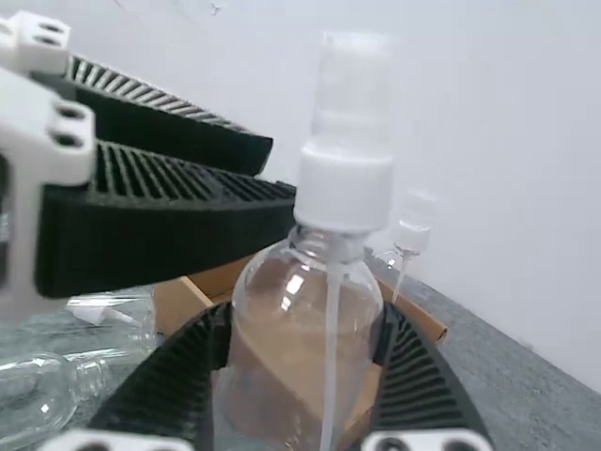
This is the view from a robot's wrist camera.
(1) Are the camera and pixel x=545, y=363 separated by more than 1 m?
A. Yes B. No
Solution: B
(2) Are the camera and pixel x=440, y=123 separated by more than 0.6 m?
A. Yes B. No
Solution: B
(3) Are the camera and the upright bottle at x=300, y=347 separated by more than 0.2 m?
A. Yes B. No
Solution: B
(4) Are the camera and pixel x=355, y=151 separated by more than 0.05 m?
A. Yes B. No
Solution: A
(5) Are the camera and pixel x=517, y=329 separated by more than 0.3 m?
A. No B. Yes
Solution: B
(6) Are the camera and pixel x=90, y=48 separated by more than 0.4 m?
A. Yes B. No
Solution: A
